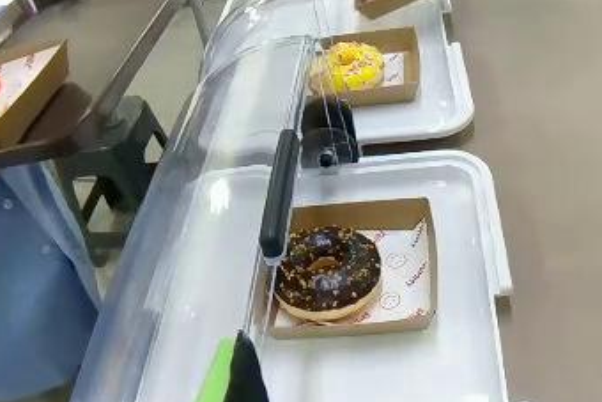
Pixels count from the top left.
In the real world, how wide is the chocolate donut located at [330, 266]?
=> 3 inches
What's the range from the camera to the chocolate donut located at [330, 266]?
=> 20 inches
